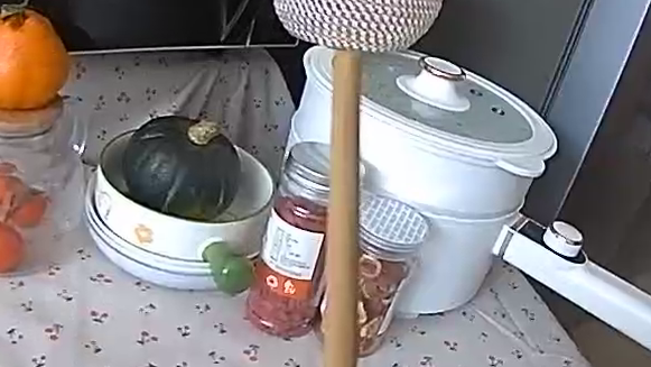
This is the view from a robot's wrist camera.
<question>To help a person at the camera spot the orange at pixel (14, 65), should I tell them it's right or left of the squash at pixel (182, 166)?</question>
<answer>left</answer>
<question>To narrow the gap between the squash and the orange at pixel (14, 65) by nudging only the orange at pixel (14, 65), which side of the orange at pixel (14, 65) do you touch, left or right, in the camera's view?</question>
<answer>left</answer>
